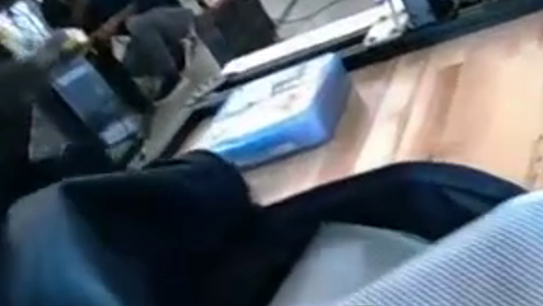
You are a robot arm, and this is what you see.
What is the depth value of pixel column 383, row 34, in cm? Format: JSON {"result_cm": 73.0}
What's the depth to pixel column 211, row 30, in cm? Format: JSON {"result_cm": 337.2}
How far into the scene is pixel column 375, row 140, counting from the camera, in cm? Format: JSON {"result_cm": 59.5}
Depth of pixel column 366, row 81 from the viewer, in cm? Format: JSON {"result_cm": 71.8}
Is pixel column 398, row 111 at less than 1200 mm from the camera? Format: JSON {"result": true}
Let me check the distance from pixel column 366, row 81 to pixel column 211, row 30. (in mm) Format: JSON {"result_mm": 2739}
